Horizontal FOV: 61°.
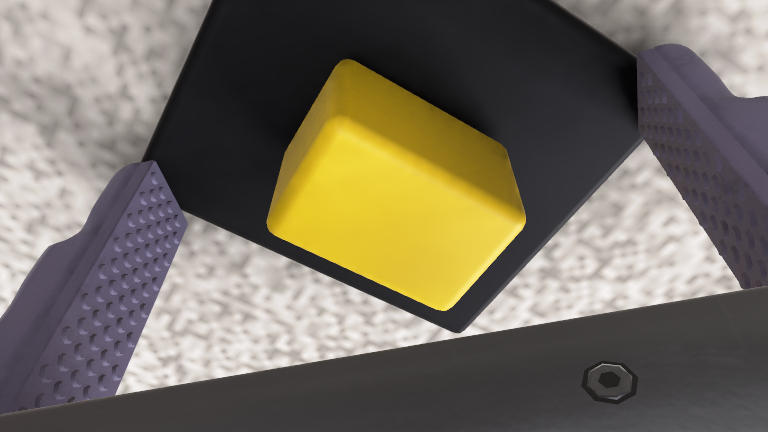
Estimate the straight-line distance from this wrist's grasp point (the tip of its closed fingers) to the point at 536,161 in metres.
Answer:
0.035

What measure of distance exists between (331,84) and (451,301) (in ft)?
0.167

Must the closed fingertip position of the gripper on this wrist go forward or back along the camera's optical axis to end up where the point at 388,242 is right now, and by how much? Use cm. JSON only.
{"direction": "back", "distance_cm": 2.5}

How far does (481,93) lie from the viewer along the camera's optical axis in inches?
5.68

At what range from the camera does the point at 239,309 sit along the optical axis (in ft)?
0.617

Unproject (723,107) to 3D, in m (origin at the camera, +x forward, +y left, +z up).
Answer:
(0.111, -0.058, 0.019)

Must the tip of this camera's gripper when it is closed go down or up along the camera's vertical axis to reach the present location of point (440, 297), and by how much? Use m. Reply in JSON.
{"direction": "down", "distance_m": 0.034}

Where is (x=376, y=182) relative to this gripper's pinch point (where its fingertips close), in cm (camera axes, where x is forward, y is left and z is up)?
(-3.3, 0.3, -1.0)

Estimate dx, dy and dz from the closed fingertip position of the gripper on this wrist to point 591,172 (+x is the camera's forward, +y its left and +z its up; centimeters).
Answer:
(0.4, -4.8, -0.6)

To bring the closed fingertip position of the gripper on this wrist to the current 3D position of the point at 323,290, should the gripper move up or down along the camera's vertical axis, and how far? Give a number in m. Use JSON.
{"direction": "down", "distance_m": 0.038}

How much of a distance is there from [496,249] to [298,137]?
48 millimetres

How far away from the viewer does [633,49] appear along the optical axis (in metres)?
0.142

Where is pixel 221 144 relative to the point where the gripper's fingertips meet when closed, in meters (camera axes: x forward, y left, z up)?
(0.000, 0.040, 0.000)

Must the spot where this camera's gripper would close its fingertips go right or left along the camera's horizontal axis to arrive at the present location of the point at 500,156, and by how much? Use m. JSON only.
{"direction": "right", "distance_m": 0.023}

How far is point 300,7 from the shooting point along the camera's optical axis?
134 mm

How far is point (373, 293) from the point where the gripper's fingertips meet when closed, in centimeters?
4.7

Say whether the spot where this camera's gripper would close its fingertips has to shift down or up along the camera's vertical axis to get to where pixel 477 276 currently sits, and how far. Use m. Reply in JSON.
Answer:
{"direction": "down", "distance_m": 0.029}

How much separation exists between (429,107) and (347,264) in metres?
0.038

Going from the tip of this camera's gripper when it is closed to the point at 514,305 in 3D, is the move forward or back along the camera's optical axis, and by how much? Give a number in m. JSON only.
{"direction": "forward", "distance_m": 0.034}

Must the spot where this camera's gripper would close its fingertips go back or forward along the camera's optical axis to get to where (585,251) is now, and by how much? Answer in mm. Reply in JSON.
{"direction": "forward", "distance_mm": 23}
